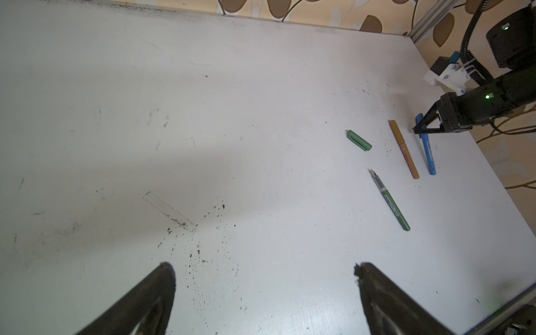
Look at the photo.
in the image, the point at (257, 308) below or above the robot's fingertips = Below.
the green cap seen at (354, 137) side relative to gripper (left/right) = Right.
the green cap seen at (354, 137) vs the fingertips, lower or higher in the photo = Higher.
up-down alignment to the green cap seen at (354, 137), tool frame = 0.040 m down.
